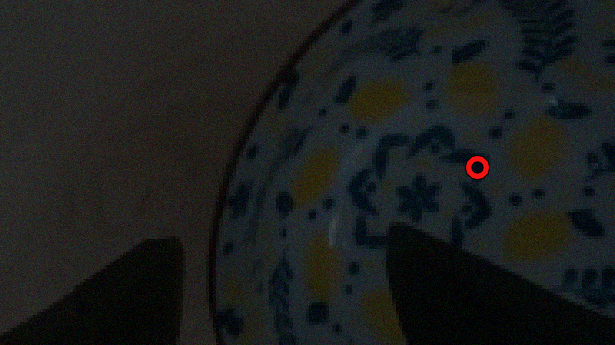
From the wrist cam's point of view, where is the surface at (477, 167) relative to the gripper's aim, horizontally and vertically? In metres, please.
Right 0.061 meters; up 0.003 meters
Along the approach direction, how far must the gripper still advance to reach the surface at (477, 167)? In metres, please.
0.040 meters
